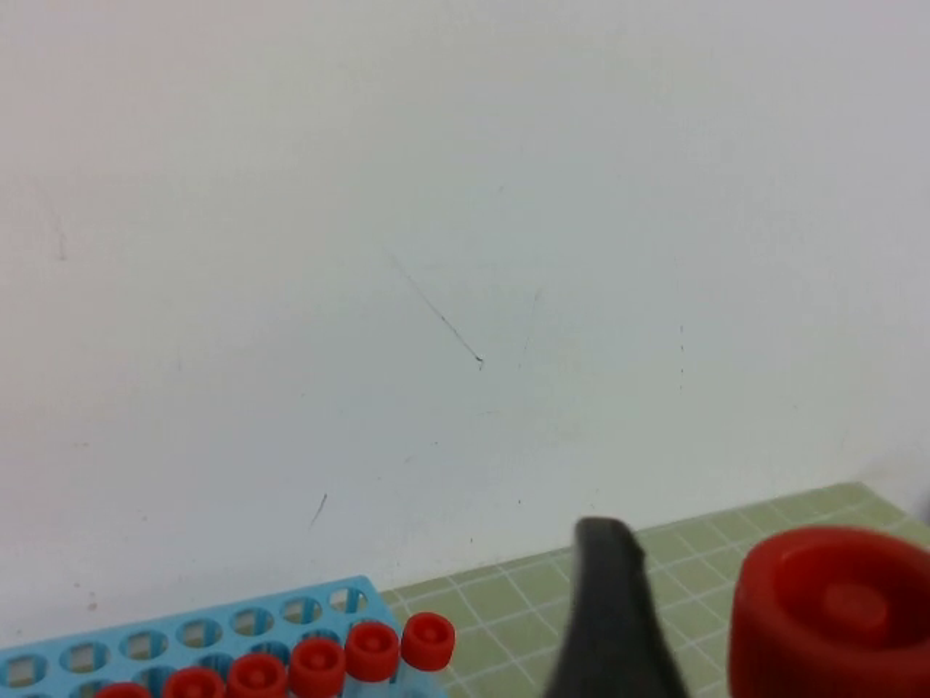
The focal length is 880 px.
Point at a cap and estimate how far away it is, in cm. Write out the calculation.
Pixel: (427, 643)
Edge pixels: (427, 612), (427, 671)
Size in the image = 671 - 612 = 59 px
True size ≈ 3.1 cm
Distance = focal length * true size / size in the image = 880 * 3.1 / 59 = 46.2 cm
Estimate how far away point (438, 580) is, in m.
0.695
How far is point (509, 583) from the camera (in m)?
0.707
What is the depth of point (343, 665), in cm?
44.8
